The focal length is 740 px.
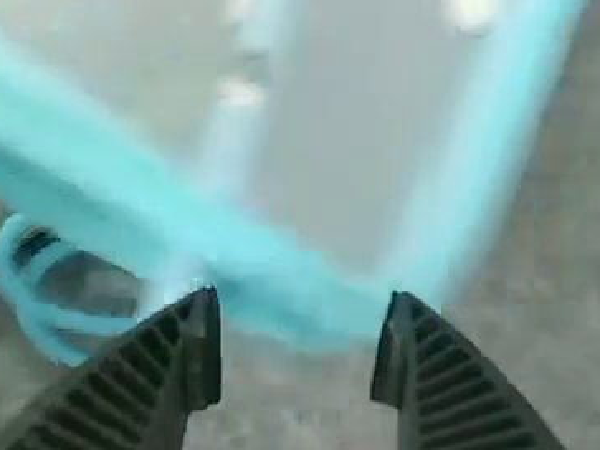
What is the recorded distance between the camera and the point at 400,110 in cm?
22.8

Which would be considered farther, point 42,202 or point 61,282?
point 61,282

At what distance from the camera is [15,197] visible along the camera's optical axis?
166mm

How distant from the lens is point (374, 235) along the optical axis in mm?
226

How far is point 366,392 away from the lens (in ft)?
0.776

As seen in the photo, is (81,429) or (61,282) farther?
(61,282)

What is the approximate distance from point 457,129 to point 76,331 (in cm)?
13.2

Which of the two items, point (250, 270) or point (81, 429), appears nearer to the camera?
point (81, 429)

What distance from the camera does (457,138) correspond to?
0.758 feet

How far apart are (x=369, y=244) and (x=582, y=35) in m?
0.093

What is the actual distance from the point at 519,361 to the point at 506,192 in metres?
0.053

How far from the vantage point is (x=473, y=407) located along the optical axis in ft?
0.342

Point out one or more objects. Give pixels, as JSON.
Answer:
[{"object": "pouch", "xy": [237, 15]}]

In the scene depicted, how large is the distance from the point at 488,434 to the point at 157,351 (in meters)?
0.051

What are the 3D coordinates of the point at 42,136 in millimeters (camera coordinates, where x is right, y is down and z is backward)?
(-53, -18, -152)

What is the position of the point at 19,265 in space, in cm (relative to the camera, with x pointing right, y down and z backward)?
(-8.3, 1.2, -22.0)

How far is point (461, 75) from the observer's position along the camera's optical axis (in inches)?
9.08

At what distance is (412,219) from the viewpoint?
0.751 feet
